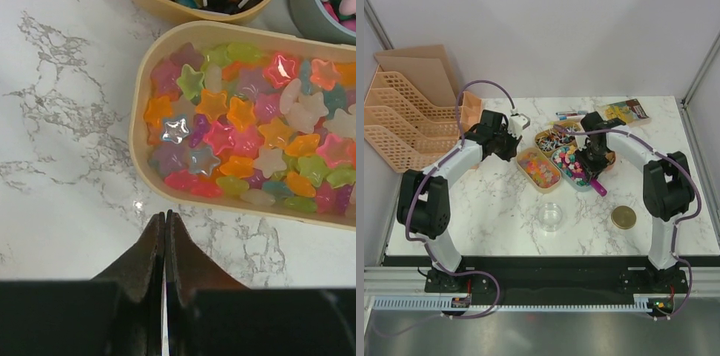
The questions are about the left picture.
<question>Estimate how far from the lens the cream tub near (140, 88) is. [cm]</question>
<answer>Its depth is about 19.7 centimeters.</answer>
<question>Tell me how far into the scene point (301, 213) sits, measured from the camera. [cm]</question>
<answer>21.3 centimeters, roughly.</answer>
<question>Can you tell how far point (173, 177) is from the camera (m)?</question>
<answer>I'd say 0.223 meters.</answer>
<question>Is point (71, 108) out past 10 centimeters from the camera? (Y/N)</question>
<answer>Y</answer>
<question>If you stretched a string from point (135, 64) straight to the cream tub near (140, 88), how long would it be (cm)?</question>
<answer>I'd say 4.2 centimeters.</answer>
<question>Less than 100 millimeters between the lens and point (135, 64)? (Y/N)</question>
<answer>N</answer>
